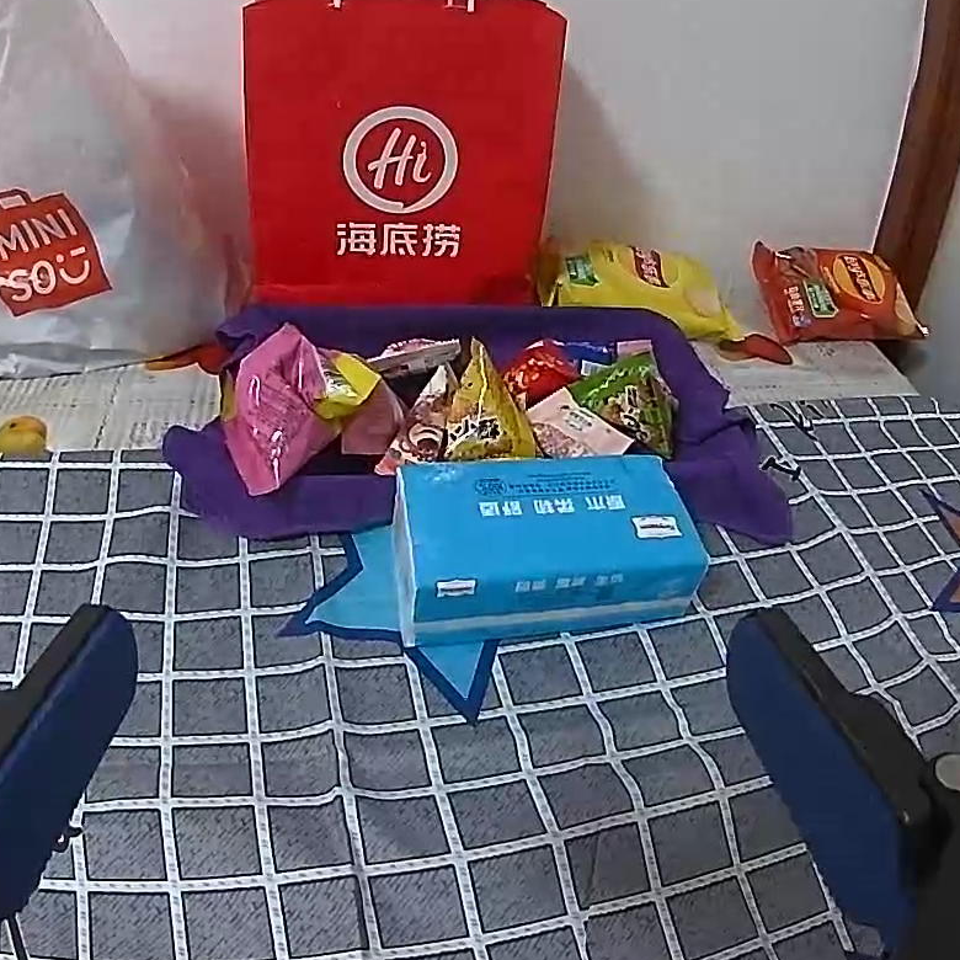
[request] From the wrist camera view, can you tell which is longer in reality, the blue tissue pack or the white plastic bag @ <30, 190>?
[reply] The white plastic bag
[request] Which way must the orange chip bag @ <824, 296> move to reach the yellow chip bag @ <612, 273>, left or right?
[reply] Left
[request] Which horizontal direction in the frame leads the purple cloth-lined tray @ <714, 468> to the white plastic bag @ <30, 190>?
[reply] Left
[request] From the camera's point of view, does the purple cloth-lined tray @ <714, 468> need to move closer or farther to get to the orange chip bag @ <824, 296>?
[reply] Farther
